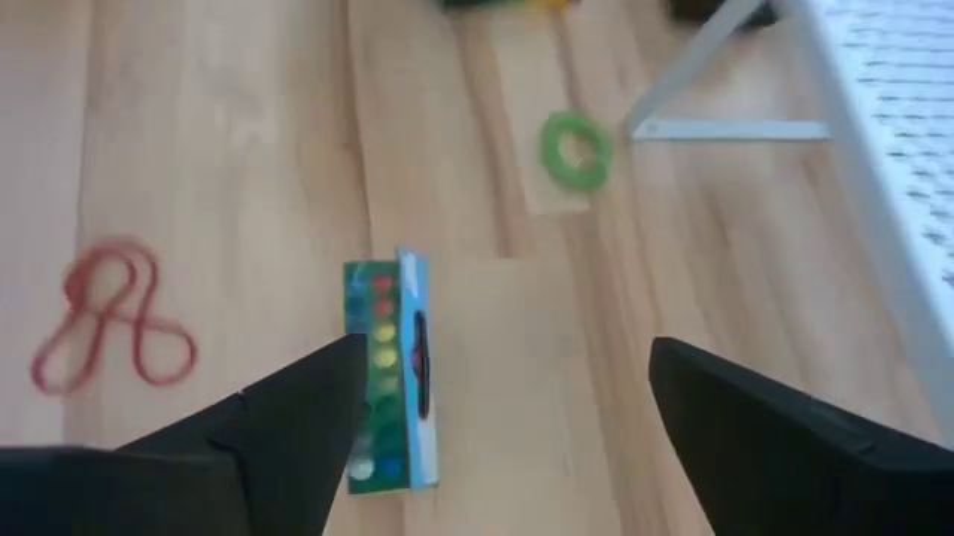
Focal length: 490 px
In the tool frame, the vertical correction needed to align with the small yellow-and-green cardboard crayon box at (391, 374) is 3 centimetres down.
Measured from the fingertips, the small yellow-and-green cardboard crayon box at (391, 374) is 6 centimetres away.
